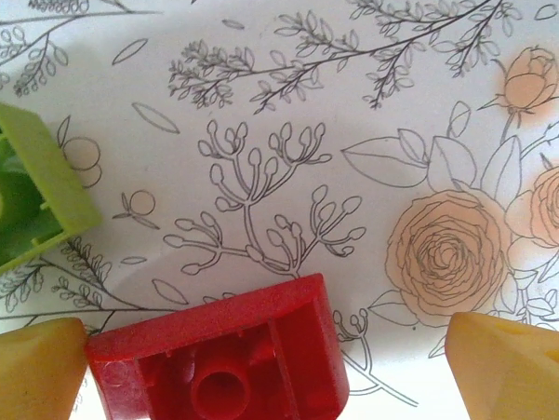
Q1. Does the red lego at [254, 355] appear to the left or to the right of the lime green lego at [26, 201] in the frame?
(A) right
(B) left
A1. (A)

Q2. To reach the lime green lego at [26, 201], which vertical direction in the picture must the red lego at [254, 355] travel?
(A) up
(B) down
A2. (A)

